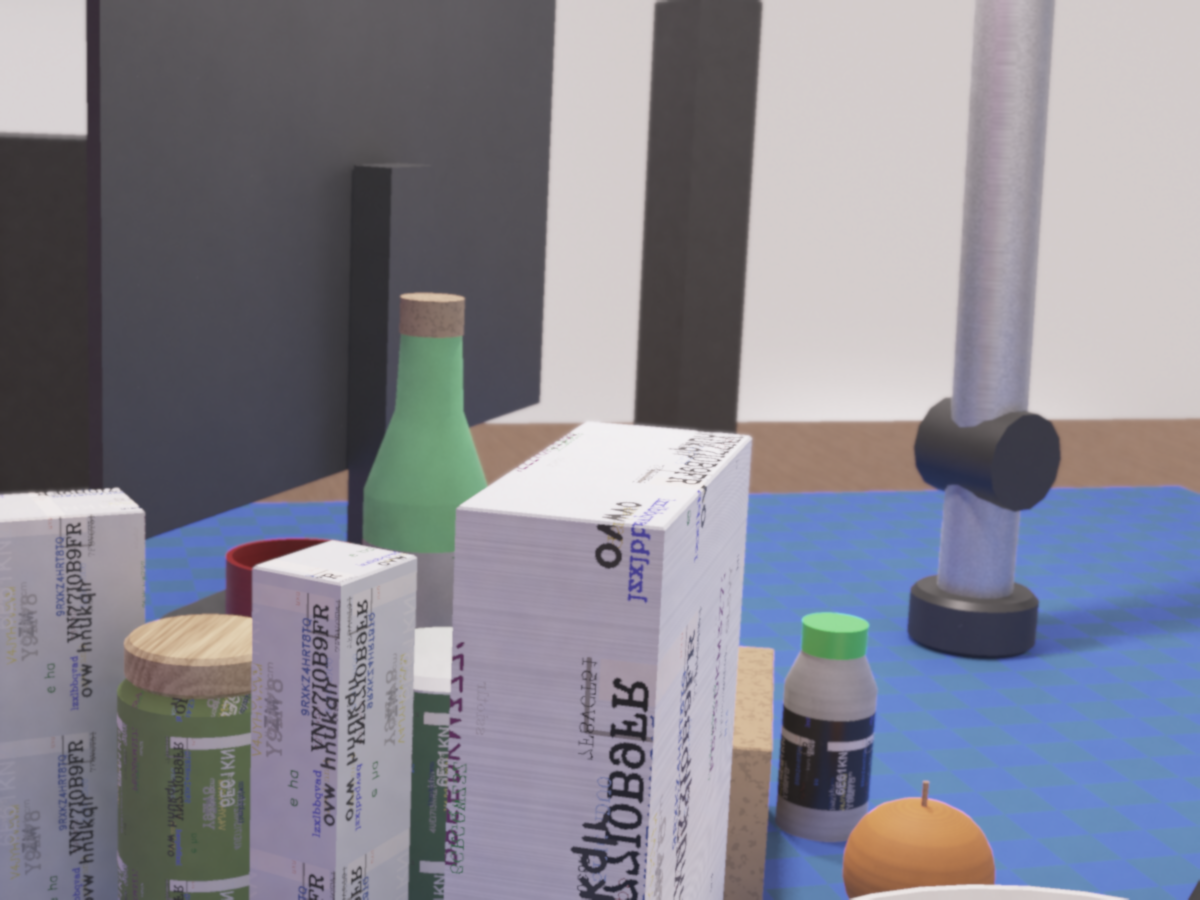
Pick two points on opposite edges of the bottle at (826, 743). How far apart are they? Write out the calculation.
Actual size ≈ 10.2 cm
Edges: (820, 840), (835, 614)
Size in pixels = √((835 − 820)² + (840 − 614)²) = 226 px
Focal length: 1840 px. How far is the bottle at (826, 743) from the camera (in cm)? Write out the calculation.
Distance = focal length × actual size ÷ size in pixels = 1840 × 10.2 ÷ 226 = 83.0 cm
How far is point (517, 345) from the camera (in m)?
1.325
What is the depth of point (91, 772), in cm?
71.5
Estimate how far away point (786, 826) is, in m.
0.845
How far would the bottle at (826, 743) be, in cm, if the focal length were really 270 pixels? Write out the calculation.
Distance = focal length × actual size ÷ size in pixels = 270 × 10.2 ÷ 226 = 12.2 cm
